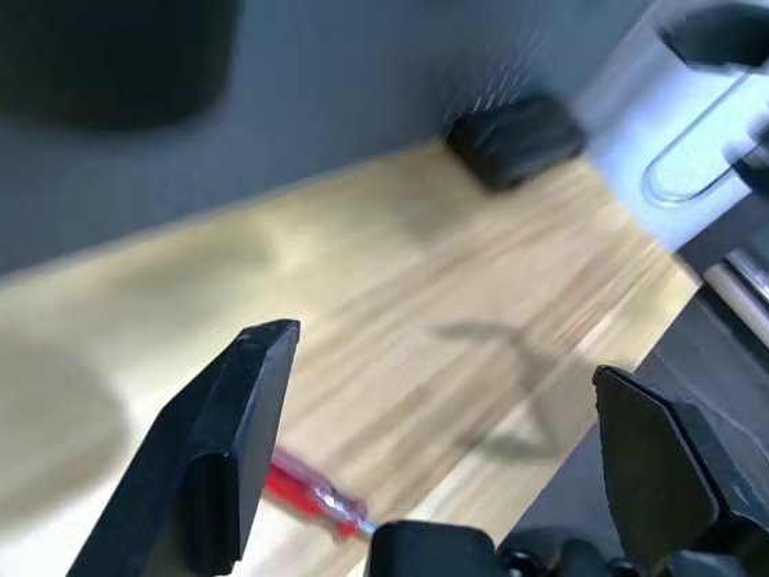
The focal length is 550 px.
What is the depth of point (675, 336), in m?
1.690
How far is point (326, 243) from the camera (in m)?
0.423
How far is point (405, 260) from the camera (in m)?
0.447
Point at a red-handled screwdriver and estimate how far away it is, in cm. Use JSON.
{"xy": [304, 488], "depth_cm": 29.8}
